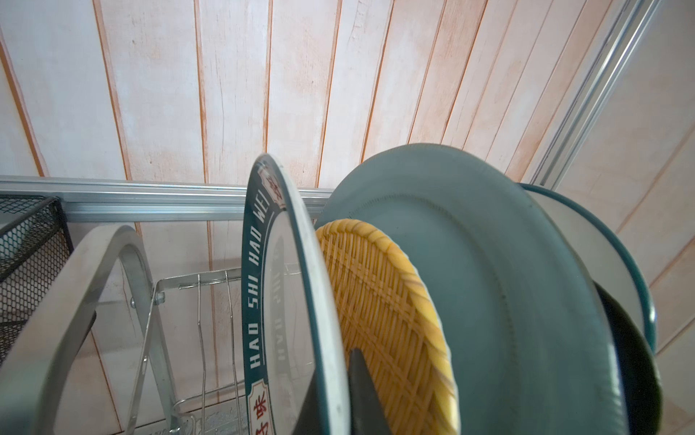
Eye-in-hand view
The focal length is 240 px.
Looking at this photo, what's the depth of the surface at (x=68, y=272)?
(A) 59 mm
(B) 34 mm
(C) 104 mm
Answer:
(C)
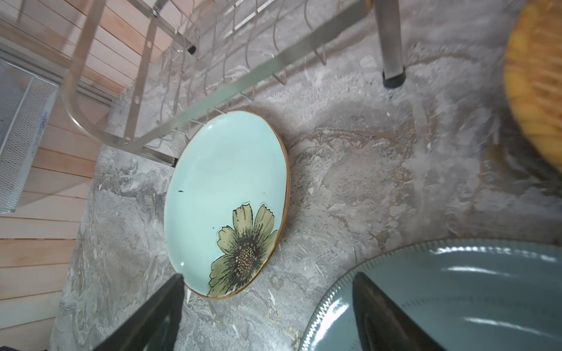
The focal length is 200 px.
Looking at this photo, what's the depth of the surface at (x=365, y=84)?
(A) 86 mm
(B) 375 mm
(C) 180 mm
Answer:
(C)
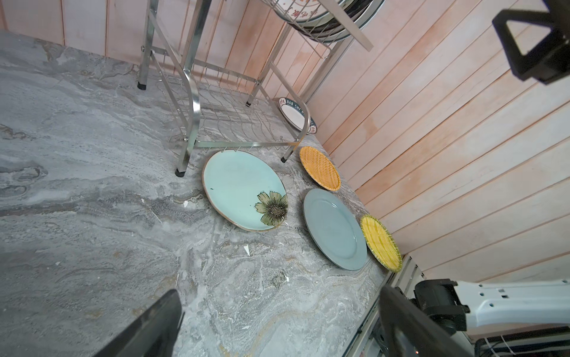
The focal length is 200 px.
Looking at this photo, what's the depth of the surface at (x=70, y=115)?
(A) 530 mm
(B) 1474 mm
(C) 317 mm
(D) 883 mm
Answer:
(C)
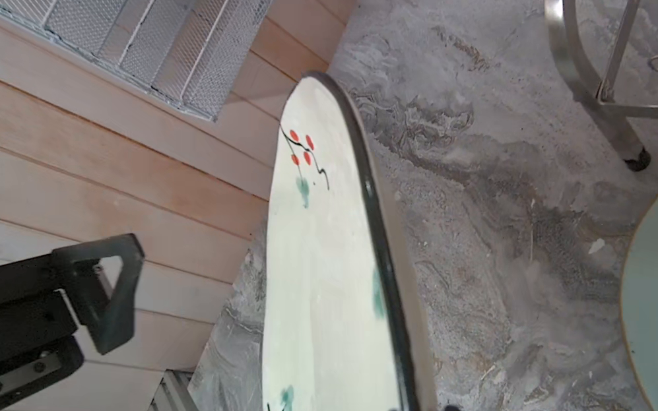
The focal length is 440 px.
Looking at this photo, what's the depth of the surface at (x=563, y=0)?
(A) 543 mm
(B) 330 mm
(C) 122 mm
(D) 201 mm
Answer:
(D)
